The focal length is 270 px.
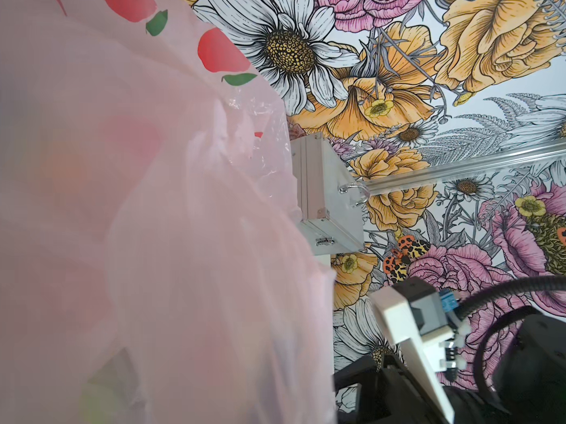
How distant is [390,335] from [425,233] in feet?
2.387

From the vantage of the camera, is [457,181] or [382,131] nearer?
[382,131]

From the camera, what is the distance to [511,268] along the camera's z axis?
70.6 cm

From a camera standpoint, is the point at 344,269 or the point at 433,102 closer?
the point at 433,102

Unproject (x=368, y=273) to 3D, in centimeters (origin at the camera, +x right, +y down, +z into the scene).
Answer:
(27.7, 18.2, 88.7)

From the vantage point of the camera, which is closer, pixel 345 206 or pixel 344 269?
pixel 345 206

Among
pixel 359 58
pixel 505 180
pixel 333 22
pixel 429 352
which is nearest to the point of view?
pixel 429 352

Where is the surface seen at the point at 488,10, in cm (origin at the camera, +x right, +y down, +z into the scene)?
(34.6, -31.7, 42.6)

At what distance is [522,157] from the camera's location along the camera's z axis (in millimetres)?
749

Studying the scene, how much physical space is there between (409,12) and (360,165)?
18.26 inches

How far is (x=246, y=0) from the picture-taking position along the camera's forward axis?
1.392 feet

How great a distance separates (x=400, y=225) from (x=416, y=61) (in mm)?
500

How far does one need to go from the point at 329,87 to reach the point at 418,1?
0.692 ft

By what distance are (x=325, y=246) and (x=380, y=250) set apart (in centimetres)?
38.2

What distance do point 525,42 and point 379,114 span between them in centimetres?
28.4

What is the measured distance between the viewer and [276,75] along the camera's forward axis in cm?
55.5

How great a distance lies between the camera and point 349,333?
0.860m

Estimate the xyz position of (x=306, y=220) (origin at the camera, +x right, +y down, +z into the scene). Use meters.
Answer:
(0.039, 0.012, 0.455)

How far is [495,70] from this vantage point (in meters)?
0.526

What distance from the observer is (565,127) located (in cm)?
66.4

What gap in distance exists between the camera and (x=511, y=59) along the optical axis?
50.6 centimetres

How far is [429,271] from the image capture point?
79.9 centimetres

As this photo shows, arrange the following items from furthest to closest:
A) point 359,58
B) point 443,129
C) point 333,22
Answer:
point 443,129, point 359,58, point 333,22
